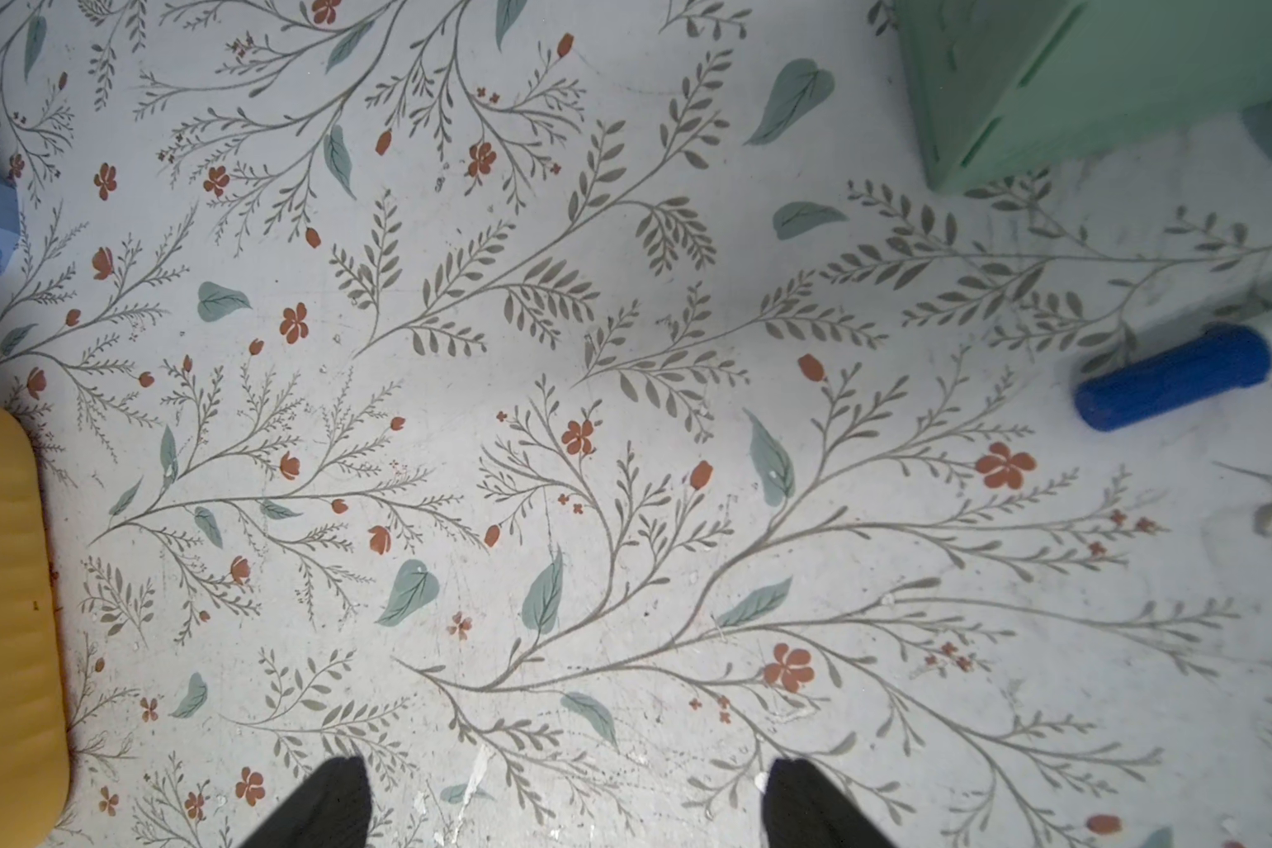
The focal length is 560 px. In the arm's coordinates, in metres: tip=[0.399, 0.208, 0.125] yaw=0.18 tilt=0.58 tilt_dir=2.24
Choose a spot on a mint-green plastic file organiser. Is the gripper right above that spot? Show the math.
Mint-green plastic file organiser: at (1050, 73)
Spot straight below the gripper: (668, 632)
Offset right in the picture ≈ 0.096 m
Offset up in the picture ≈ 0.139 m
Picture right, in the arm's axes = (cos(yaw), sin(yaw)) = (cos(0.18), sin(0.18)) = (0.984, 0.179)
Picture up, in the arm's axes = (-sin(yaw), cos(yaw)) = (-0.179, 0.984)
Move = offset right × picture right + offset up × picture up = 0.096 × (0.984, 0.179) + 0.139 × (-0.179, 0.984) = (0.070, 0.154) m
New position = tip + move = (0.399, 0.208) + (0.070, 0.154) = (0.469, 0.362) m
Distance to move = √(0.070² + 0.154²) = 0.169 m
Lined up (within 0.02 m)? 0.169 ≥ 0.02, so no
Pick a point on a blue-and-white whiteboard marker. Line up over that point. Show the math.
Blue-and-white whiteboard marker: at (1176, 375)
Spot straight below the gripper: (668, 632)
Offset right in the picture ≈ 0.144 m
Offset up in the picture ≈ 0.080 m
Picture right, in the arm's axes = (cos(yaw), sin(yaw)) = (cos(0.18), sin(0.18)) = (0.984, 0.179)
Picture up, in the arm's axes = (-sin(yaw), cos(yaw)) = (-0.179, 0.984)
Move = offset right × picture right + offset up × picture up = 0.144 × (0.984, 0.179) + 0.080 × (-0.179, 0.984) = (0.127, 0.104) m
New position = tip + move = (0.399, 0.208) + (0.127, 0.104) = (0.526, 0.312) m
Distance to move = √(0.127² + 0.104²) = 0.164 m
Lined up to begin with (within 0.02 m)? 0.164 ≥ 0.02, so no
